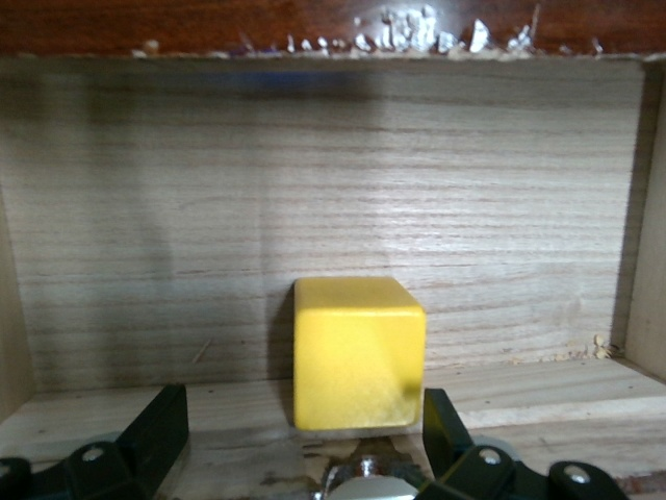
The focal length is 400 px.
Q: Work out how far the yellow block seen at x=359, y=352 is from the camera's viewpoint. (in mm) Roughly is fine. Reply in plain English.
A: The yellow block seen at x=359, y=352 lies at roughly 150 mm from the camera.
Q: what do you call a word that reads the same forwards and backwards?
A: A palindrome
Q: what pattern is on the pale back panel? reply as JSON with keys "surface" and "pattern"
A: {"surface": "pale back panel", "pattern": "horizontal wood grain"}
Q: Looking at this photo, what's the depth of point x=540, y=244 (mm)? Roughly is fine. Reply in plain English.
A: Point x=540, y=244 lies at roughly 201 mm from the camera.
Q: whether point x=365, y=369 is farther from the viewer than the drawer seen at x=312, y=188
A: No
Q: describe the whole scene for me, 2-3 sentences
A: A yellow block with rounded edges sits inside a wooden compartment that looks like an open drawer. Two black gripper fingers reach in from the bottom of the frame. A dark reddish-brown wooden edge with chipped, shiny patches runs across the top.
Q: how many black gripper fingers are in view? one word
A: Two
